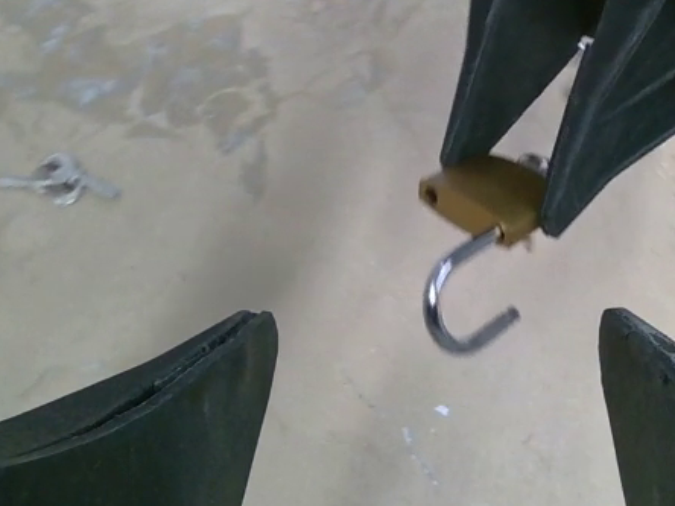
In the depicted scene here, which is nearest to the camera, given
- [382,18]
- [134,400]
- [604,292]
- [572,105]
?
[134,400]

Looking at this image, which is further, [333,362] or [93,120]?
[93,120]

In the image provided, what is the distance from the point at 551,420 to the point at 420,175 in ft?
0.49

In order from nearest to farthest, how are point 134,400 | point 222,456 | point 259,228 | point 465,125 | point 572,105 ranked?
point 134,400 → point 222,456 → point 572,105 → point 465,125 → point 259,228

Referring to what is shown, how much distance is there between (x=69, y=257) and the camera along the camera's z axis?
12.46 inches

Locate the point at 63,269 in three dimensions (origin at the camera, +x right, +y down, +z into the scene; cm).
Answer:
(-11.7, 0.7, 31.4)

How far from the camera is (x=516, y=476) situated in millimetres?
314

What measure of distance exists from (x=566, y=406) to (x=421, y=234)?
0.392 ft

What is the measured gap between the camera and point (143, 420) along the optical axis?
0.315 ft

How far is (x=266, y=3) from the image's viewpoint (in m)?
0.39

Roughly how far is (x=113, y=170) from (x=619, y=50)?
24.9cm

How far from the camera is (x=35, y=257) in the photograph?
314 mm

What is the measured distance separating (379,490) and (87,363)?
0.447 ft

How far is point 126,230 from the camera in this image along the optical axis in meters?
0.33

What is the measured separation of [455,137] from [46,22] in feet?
0.82

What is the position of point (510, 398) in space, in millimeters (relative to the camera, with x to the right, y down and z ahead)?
(89, 75, 329)

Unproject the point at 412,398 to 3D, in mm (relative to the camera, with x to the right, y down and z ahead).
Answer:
(37, 71, 320)

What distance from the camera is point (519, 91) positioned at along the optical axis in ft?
0.71

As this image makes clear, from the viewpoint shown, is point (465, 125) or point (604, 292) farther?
point (604, 292)

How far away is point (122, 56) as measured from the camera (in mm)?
360

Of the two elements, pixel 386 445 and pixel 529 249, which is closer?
pixel 386 445

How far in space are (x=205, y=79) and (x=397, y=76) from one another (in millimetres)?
109

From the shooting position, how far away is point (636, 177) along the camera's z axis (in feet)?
1.32
